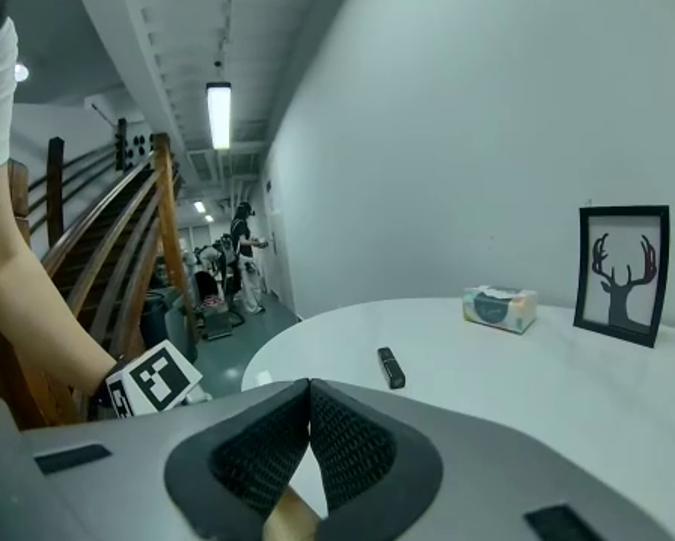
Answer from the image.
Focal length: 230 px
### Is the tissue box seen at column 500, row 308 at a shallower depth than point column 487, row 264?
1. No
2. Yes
2

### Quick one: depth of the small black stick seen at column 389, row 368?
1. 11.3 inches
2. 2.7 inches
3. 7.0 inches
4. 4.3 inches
1

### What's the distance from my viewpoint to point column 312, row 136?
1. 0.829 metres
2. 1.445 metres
2

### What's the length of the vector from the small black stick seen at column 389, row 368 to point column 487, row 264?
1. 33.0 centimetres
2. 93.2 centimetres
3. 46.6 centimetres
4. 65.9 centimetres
3

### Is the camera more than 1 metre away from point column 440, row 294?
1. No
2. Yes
1

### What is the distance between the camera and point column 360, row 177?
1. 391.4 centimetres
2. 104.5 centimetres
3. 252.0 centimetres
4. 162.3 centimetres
2

